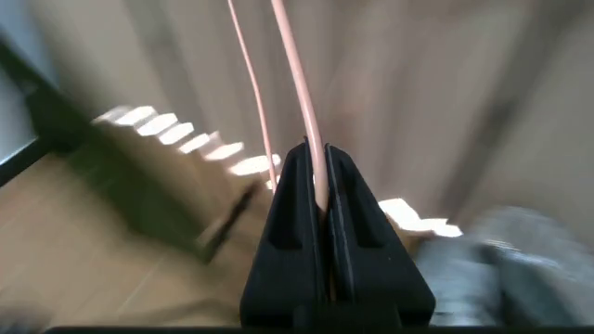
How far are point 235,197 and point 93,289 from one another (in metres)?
0.651

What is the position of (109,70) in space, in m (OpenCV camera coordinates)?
(-0.773, -0.415, 1.262)

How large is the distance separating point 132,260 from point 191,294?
0.312 m

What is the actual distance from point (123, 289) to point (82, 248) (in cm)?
30.6

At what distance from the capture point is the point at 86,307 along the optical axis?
1138 mm

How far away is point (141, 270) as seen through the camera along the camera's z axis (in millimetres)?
1205

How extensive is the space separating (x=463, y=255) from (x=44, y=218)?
170.1 centimetres

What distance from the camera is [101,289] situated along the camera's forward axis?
117.4 cm

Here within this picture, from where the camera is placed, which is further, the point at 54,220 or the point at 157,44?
the point at 54,220

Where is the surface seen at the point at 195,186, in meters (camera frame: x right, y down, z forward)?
(-0.458, 0.085, 1.407)

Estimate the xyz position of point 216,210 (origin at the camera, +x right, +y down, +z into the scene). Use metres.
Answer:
(-0.338, 0.182, 1.326)

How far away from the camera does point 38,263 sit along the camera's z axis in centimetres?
126.8

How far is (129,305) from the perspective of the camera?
1126 millimetres

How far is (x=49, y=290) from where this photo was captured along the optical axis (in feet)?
3.915

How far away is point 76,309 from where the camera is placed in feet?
3.731

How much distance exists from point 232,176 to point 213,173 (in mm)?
96

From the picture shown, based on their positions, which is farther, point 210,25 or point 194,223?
point 194,223

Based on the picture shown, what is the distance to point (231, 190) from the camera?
1374mm

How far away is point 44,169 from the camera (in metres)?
1.570

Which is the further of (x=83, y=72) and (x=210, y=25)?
(x=83, y=72)

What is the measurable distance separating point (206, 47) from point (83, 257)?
3.327 feet
